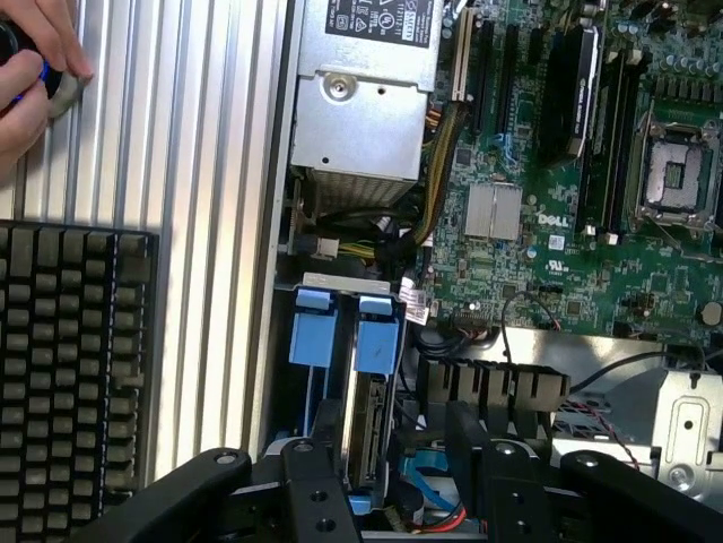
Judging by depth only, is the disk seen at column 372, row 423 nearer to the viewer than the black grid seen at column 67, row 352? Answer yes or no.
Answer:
yes
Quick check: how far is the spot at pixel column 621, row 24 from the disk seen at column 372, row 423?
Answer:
379 mm
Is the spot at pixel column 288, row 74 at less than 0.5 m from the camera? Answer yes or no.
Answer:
yes
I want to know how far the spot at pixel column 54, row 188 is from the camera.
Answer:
370 mm
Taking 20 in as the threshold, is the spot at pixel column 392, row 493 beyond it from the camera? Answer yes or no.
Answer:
no
